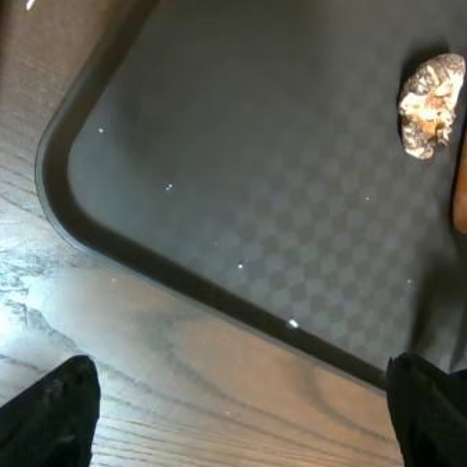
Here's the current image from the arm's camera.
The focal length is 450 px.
### i wonder if the small brownish food scrap seen at (430, 92) is wider than 20 mm
[A] Yes
[B] No
A

### Compute the real length of the small brownish food scrap seen at (430, 92).
[A] 64 mm
[B] 36 mm
A

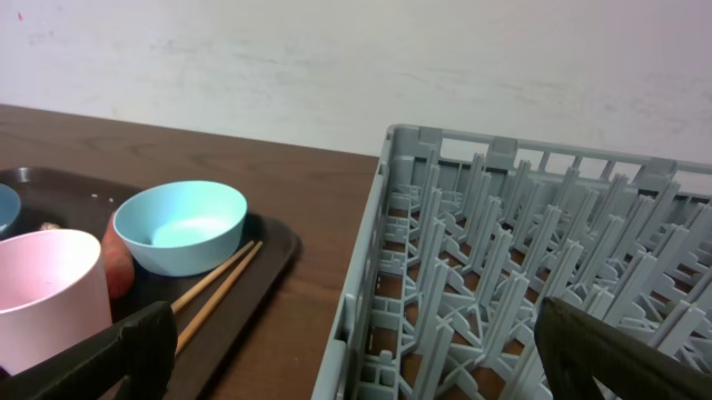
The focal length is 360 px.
### i wonder if the light blue bowl seen at (179, 221) is wider than 70 mm
[A] No
[B] Yes
B

